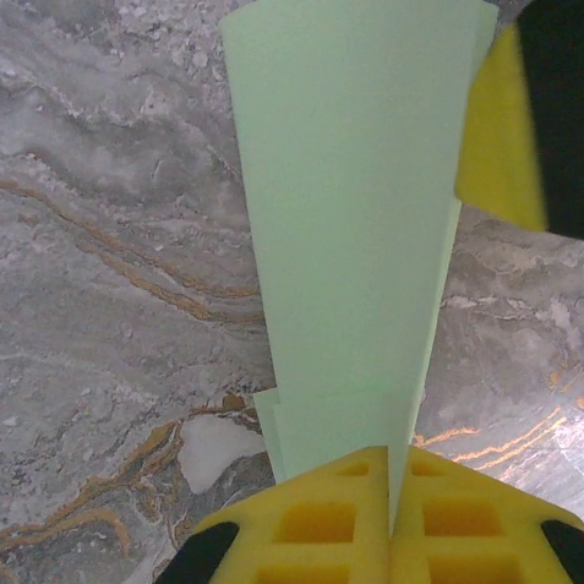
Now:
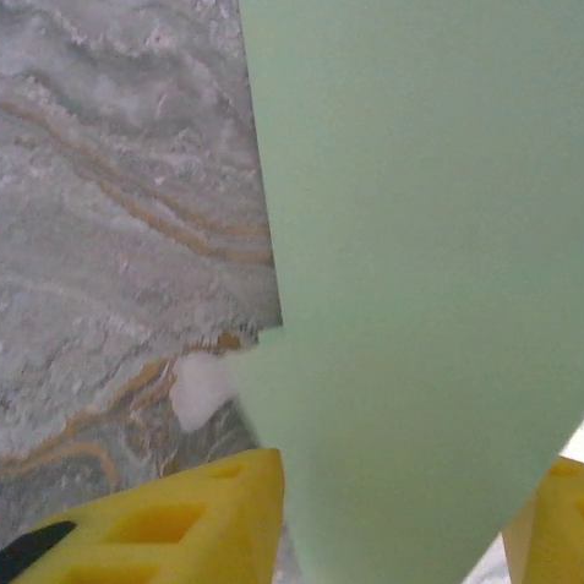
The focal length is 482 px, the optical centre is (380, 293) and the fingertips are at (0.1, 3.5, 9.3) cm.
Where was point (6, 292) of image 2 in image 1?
[17, 367]
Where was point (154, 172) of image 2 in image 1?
[154, 239]
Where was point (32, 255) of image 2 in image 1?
[40, 329]
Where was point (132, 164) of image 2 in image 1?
[132, 234]
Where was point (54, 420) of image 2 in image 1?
[68, 489]
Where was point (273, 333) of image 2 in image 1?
[276, 392]
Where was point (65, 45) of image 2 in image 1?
[62, 120]
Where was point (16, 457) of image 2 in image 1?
[33, 526]
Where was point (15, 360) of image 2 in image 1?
[28, 433]
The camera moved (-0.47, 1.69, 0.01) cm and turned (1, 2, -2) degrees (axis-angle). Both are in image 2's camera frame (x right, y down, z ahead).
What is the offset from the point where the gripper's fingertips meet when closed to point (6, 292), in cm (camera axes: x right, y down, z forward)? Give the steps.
Same point in image 1: (17, 367)
Lens distortion: small
Without the rotation = (17, 367) rotated by (-1, -2, 2) degrees = (-14, 364)
Shift in y = 364 - 292 = 72 px
Pixels from centre = 364 - 293 = 71 px
Depth = (focal length × move down - pixels from centre × move ahead) / shift = (482 × 1.69 - 71 × 0.01) / 72 = (814.58 - 0.71) / 72 = 813.87 / 72 = 11.3 cm
Right of the camera = (x - centre x) × depth / focal length = (6 - 380) × 11.3 / 482 = -8.8 cm
Down from the camera = (y - centre y) × depth / focal length = (292 - 293) × 11.3 / 482 = 0.0 cm
From the fingertips = (right, down, depth) - fingertips = (-8.8, 0.0, 11.3) - (0.1, 3.5, 9.3) = (-8.9, -3.5, 2.0) cm
Would the fingertips close on that exact spot? no
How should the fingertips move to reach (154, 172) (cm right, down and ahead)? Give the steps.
Same point in image 1: (154, 239)
Lens distortion: small
Without the rotation = (154, 239) rotated by (-1, -2, 2) degrees = (136, 238)
Shift in y = 238 - 172 = 66 px
Pixels from centre = 238 - 293 = -55 px
Depth = (focal length × move down - pixels from centre × move ahead) / shift = (482 × 1.69 - (-55) × 0.01) / 66 = (814.58 - (-0.55)) / 66 = 815.13 / 66 = 12.4 cm
Right of the camera = (x - centre x) × depth / focal length = (154 - 380) × 12.4 / 482 = -5.8 cm
Down from the camera = (y - centre y) × depth / focal length = (172 - 293) × 12.4 / 482 = -3.1 cm
From the fingertips = (right, down, depth) - fingertips = (-5.8, -3.1, 12.4) - (0.1, 3.5, 9.3) = (-5.9, -6.6, 3.1) cm
Would the fingertips close on that exact spot? no
